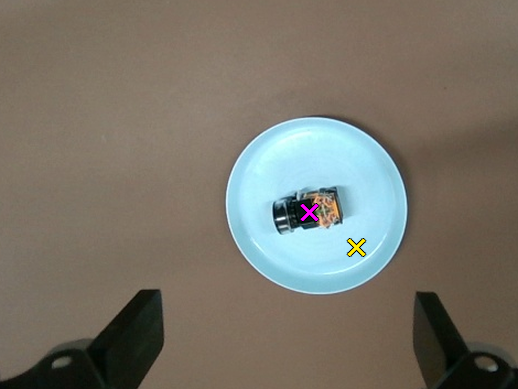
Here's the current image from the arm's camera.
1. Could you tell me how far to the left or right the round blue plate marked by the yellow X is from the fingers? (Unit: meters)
Right by 0.053 meters
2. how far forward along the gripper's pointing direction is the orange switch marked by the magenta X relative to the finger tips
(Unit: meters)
About 0.254 meters
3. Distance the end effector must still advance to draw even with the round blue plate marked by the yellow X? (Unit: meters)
About 0.280 meters
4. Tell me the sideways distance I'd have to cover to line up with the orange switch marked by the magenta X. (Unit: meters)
Right by 0.004 meters
